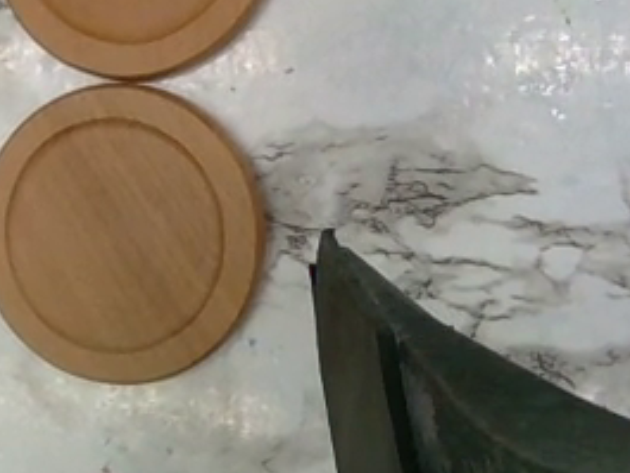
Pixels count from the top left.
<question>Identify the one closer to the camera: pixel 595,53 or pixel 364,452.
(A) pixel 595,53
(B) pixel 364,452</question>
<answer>(B)</answer>
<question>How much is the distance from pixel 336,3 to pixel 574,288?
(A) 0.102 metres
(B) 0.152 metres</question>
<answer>(A)</answer>
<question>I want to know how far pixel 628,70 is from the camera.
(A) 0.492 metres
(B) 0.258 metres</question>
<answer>(B)</answer>
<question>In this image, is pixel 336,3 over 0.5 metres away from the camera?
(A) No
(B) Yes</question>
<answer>(A)</answer>
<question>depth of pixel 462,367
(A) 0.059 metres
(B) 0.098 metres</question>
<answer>(B)</answer>
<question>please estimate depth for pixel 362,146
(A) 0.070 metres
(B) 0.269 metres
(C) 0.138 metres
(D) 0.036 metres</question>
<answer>(B)</answer>
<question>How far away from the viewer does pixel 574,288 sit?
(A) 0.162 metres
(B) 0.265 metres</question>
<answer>(B)</answer>
